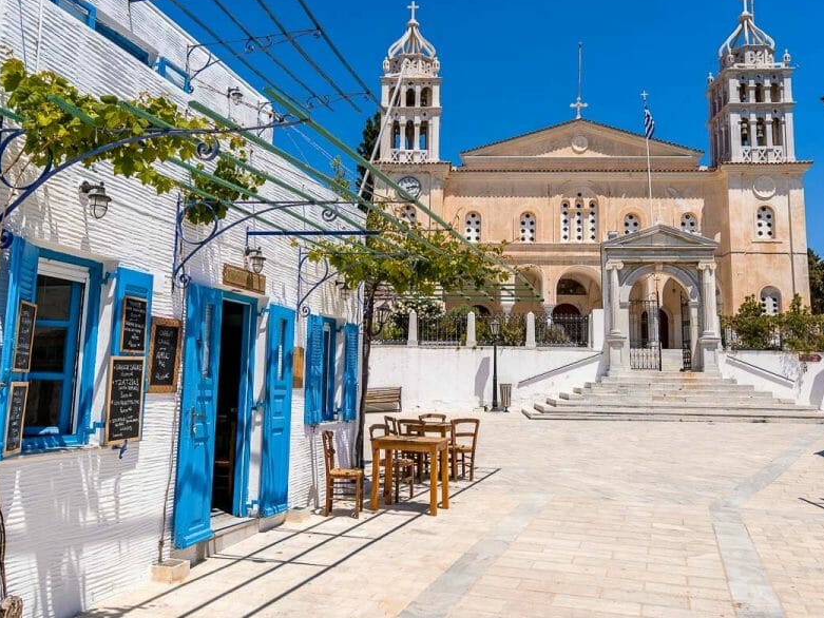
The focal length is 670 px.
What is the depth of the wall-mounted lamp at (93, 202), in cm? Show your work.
Opposite edges: (84, 180), (101, 218)
Physical size ~ 24.8 cm
Apparent size = sqrt((101 - 84)**2 + (218 - 180)**2) = 42 px
Depth = focal length * physical size / apparent size = 670 * 24.8 / 42 = 395.6 cm
